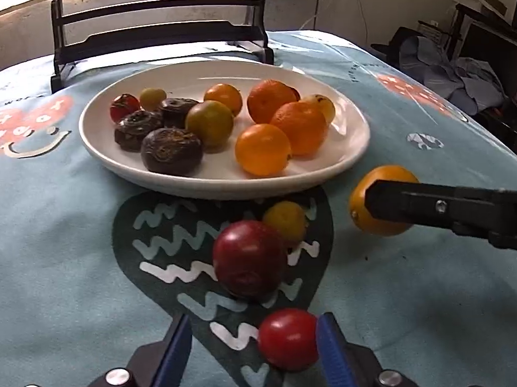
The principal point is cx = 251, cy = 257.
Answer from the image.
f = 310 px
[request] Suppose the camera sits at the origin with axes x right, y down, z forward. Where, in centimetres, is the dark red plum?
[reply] -0.2, 0.9, 14.5
